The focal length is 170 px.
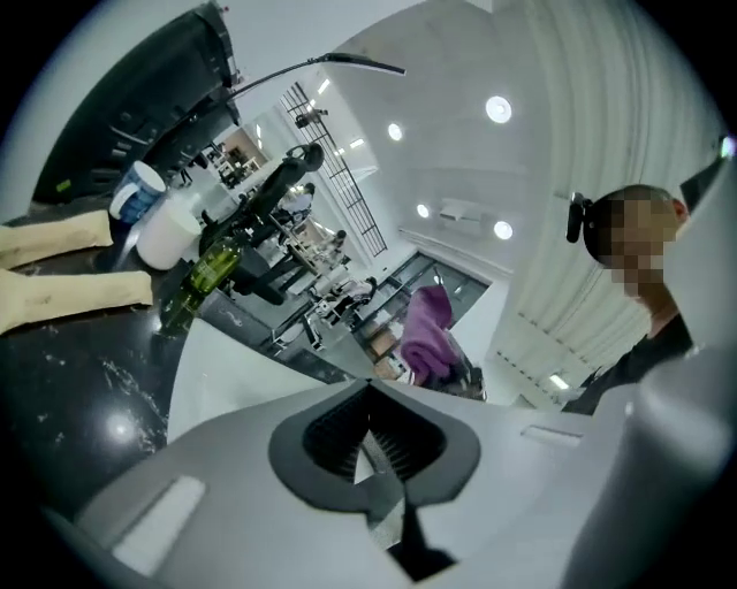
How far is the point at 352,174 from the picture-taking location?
513.6 centimetres

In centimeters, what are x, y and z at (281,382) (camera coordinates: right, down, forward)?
(-18.8, 19.4, 33.9)

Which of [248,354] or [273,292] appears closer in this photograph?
[248,354]

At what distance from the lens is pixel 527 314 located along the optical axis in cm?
203.7

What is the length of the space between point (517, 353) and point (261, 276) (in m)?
4.270

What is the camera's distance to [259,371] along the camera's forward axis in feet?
1.004

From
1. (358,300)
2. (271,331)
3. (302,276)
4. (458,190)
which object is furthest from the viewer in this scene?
(458,190)

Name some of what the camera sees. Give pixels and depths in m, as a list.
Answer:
- green bottle [209, 270]: 0.245 m
- cloth [428, 335]: 0.209 m

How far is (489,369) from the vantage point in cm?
339.8

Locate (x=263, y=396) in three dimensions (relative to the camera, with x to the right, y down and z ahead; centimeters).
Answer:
(-18.6, 18.2, 26.0)

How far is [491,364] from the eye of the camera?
135.69 inches

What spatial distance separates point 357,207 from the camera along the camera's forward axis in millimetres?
5833

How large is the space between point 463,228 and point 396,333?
4.096 meters

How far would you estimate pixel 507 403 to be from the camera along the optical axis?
288.3cm

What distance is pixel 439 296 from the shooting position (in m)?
0.253

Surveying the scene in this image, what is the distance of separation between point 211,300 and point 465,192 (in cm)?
582.7

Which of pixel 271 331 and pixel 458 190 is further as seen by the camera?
pixel 458 190

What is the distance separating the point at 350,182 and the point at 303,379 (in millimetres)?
6337
